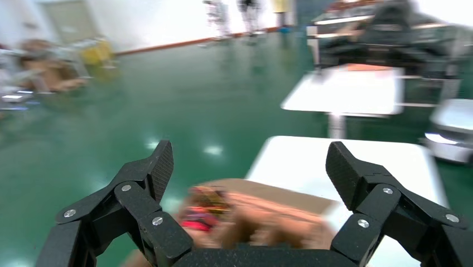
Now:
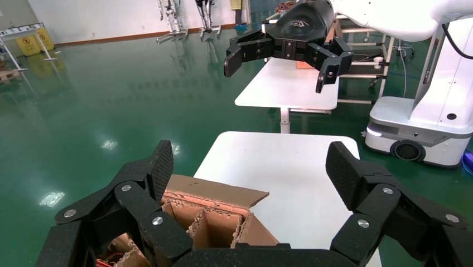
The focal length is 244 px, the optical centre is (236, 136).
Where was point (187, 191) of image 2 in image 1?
[253, 195]
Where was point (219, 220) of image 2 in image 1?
[288, 226]
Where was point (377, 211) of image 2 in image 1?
on the gripper
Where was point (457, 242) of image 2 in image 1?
on the gripper
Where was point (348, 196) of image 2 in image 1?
on the gripper
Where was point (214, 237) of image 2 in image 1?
[280, 243]
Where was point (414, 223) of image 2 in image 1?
on the gripper
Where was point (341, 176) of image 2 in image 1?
on the gripper
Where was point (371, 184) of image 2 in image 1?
on the gripper
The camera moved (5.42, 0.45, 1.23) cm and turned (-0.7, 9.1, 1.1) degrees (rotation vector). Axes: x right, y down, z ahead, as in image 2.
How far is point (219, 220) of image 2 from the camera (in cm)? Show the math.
Same point in image 1: (288, 226)
Lens distortion: small
Corrected for the turn = (288, 226) rotated by (0.7, -9.1, -1.1) degrees = (250, 220)
Shift in x = 250 − 219 = 31 px
Pixels from centre = 250 − 236 = 14 px
Depth = (focal length × move right − pixels from centre × move ahead) / shift = (244 × 5.42 − 14 × 1.23) / 31 = (1322.48 − 17.22) / 31 = 1305.26 / 31 = 42.1 cm
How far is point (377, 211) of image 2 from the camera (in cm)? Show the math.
Same point in image 1: it moves with the camera, so can't triangulate
Depth by eye ≈ 9.1 cm
